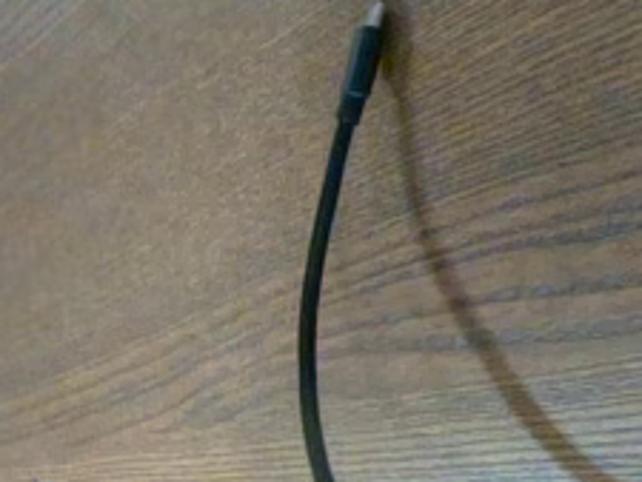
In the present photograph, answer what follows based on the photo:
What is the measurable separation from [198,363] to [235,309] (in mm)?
32

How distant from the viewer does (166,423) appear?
35.9 cm

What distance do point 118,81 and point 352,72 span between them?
15.5cm

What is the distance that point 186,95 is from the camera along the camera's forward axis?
33.2cm

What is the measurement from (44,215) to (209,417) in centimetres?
15.0

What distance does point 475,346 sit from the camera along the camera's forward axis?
22.8cm

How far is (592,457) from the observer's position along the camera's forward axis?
0.657 feet

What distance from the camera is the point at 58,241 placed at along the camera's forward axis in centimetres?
42.7

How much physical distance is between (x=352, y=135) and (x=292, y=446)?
104 mm

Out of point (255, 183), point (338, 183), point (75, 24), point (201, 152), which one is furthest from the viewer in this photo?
point (75, 24)

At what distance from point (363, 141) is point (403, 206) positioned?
24 millimetres

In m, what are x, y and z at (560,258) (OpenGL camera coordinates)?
(0.054, -0.004, -0.203)

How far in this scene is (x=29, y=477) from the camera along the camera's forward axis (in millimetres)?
472

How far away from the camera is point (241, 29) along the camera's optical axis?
0.989 feet

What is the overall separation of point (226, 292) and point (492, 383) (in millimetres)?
120

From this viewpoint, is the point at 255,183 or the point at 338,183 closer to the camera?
the point at 338,183

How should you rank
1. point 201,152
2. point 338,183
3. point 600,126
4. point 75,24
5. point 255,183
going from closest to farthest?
point 600,126 → point 338,183 → point 255,183 → point 201,152 → point 75,24

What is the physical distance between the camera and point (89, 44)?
0.39 metres

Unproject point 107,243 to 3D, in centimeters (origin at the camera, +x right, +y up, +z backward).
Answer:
(-8.2, -0.1, -38.8)

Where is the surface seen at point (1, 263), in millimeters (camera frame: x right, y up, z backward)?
(-150, -10, -485)

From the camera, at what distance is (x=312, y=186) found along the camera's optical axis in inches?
10.91

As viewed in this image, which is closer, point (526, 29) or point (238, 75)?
point (526, 29)
